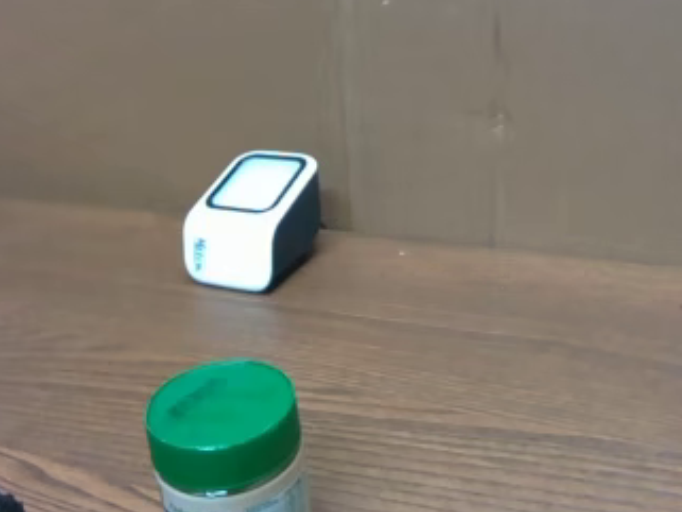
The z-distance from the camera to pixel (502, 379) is 447 mm.
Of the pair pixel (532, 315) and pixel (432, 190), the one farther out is pixel (432, 190).
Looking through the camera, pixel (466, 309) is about 537 mm away.
